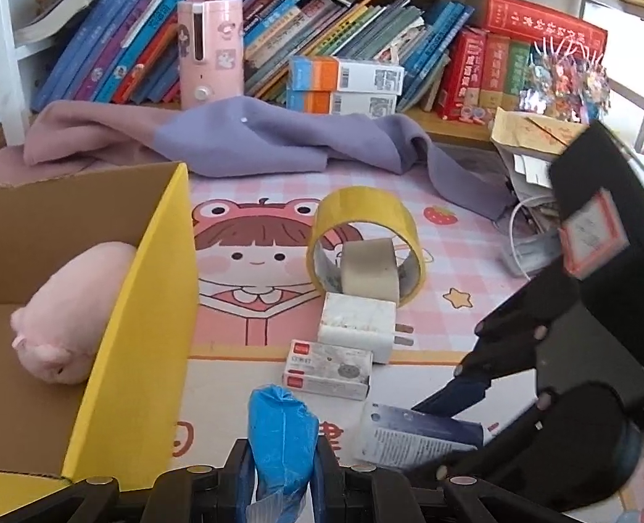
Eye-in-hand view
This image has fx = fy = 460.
The distance between the lens and the surface at (129, 211) is 28.5 cm.
The distance between the lens and the surface at (269, 251) is 40.8 cm.
The distance between the lens and the surface at (166, 451) is 22.5 cm.
The distance between the lens and the surface at (186, 200) is 28.3 cm.
The distance between the lens and the surface at (117, 4) is 54.9 cm.
The distance between the lens and the surface at (528, 34) is 59.1 cm.
